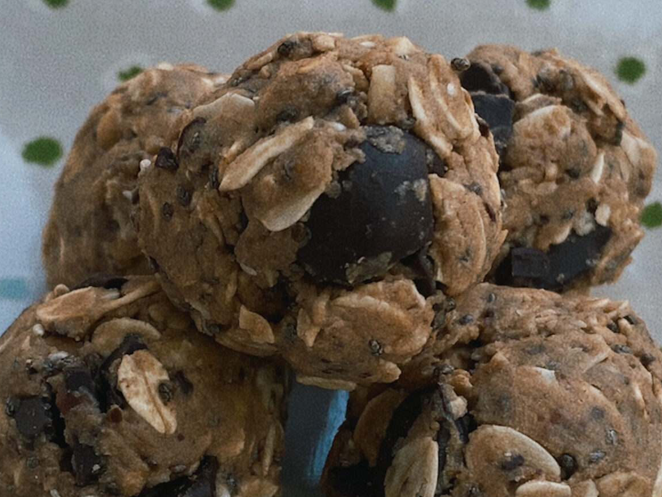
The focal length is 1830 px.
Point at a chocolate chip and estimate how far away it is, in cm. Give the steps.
Location: (370, 211)
Edges: (324, 282), (419, 139)
Size in the image = √((419 − 324)² + (282 − 139)²) = 172 px
True size ≈ 1.8 cm
Depth = focal length × true size ÷ size in the image = 1830 × 1.8 ÷ 172 = 19.2 cm
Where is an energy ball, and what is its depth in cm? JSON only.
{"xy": [125, 461], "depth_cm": 21.2}
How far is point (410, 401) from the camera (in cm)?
22.2
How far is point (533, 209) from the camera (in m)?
0.230
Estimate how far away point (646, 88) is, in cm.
28.4
